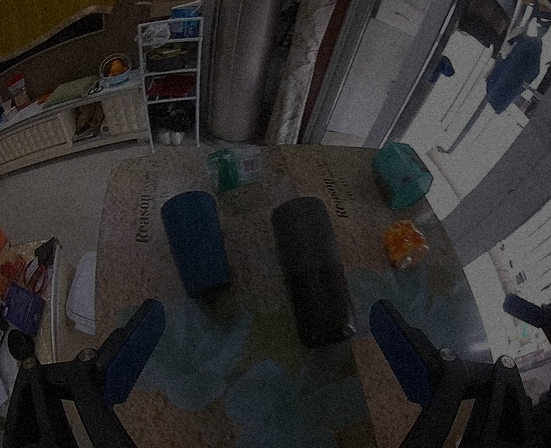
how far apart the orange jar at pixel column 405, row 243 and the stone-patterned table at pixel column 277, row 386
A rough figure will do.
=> around 27 cm
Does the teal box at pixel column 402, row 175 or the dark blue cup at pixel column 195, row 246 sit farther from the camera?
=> the teal box
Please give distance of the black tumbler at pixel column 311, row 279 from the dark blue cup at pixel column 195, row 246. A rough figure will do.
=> around 13 cm
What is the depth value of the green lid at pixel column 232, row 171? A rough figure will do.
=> around 35 cm
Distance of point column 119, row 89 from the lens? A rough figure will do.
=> around 108 cm
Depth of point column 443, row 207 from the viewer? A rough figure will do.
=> around 173 cm
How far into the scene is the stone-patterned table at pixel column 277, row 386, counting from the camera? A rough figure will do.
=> around 25 cm
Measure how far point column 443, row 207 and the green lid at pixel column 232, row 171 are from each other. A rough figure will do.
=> around 202 cm
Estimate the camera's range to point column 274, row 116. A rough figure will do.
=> around 141 cm
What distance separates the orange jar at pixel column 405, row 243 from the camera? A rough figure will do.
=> around 34 cm
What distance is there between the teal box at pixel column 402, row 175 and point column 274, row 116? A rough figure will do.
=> around 119 cm
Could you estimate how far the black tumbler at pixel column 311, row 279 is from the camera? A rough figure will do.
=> around 26 cm
